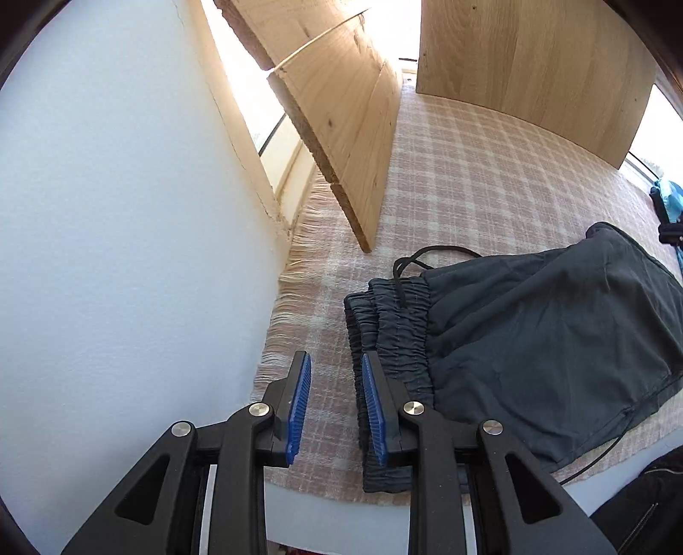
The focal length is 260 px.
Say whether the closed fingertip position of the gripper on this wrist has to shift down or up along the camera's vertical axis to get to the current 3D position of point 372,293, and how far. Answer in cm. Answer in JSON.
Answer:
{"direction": "up", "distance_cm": 3.1}

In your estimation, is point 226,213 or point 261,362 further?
point 261,362

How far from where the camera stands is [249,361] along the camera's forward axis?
18.1 cm

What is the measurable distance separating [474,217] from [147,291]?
26.7 centimetres

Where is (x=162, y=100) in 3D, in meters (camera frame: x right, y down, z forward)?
(-0.073, -0.078, 0.070)

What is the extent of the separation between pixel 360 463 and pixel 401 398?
4.64 inches

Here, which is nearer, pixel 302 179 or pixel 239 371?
pixel 239 371

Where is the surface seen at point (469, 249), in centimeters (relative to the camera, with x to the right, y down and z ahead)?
(12.0, -3.5, 21.7)

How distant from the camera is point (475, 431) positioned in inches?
2.64

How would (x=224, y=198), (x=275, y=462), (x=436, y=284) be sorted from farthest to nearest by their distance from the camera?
(x=436, y=284) → (x=224, y=198) → (x=275, y=462)

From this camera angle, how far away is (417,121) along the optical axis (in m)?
0.30

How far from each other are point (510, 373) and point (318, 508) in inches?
7.08

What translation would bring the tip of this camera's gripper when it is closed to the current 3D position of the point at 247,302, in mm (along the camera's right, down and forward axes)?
(-61, -25, 42)

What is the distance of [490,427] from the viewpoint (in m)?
0.06

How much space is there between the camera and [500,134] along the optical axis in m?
0.28

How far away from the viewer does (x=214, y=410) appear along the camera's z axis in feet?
0.45

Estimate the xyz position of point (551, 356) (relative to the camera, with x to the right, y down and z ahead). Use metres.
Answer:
(0.178, 0.057, 0.161)

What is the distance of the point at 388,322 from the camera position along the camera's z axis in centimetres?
17.2

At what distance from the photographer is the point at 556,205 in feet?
0.76

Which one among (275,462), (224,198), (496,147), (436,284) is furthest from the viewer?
(496,147)

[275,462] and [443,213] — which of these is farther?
[443,213]

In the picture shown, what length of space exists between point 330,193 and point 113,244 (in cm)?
21.5

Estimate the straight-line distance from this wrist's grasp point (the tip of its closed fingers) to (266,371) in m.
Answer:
0.09

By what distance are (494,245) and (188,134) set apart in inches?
9.98

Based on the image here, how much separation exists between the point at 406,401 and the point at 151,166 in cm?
13.1

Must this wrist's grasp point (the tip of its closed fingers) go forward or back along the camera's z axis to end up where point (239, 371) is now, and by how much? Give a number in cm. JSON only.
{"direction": "forward", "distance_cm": 3.6}

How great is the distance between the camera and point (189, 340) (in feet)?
0.38
